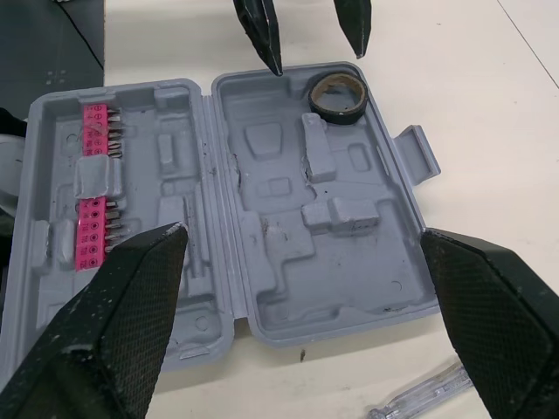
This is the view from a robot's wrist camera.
1. Judging by the image, how wide do you think the black tape roll is? Reply in plain English.
About 1.7 in across.
2. What is the depth value of the black tape roll? Reply in plain English.
Depth: 9.9 in.
